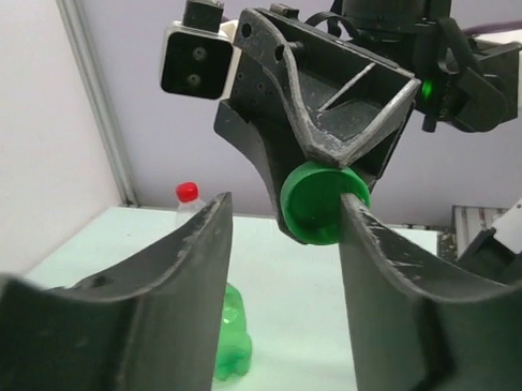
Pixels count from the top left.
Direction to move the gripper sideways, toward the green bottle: left.
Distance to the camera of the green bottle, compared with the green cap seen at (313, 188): farther.
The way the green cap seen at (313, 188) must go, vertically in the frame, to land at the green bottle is down.
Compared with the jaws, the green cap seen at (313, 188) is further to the right in the image.
